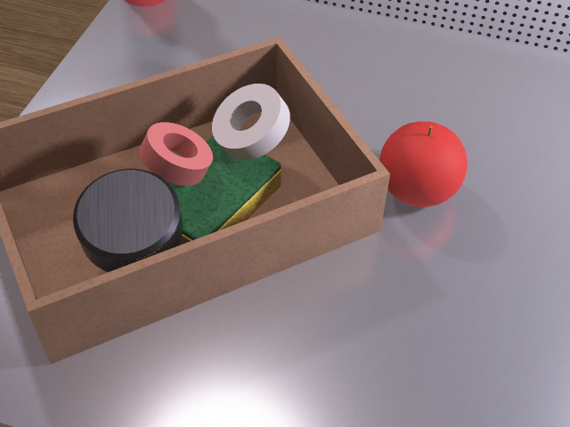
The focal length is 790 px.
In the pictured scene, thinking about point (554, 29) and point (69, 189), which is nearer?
point (69, 189)

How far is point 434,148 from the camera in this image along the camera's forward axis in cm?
67.6

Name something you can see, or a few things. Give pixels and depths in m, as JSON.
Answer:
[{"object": "can", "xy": [126, 218], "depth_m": 0.627}]

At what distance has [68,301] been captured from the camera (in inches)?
22.48

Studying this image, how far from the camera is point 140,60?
0.853 metres

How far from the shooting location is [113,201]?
2.080 ft

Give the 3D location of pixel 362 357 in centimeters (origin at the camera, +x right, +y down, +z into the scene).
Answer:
(6.1, 11.3, 62.4)

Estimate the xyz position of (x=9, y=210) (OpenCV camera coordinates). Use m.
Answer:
(-0.247, -0.003, 0.711)

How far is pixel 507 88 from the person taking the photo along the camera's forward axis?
832 millimetres

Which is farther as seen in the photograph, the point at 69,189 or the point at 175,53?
the point at 175,53

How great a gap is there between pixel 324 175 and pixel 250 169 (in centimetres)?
7.8

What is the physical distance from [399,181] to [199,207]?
0.174m

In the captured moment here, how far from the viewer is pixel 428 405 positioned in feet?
1.965

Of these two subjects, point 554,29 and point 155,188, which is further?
point 554,29

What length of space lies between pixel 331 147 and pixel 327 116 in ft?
0.099

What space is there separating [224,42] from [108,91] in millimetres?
206

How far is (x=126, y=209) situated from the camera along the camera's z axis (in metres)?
0.631

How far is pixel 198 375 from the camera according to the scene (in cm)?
61.2
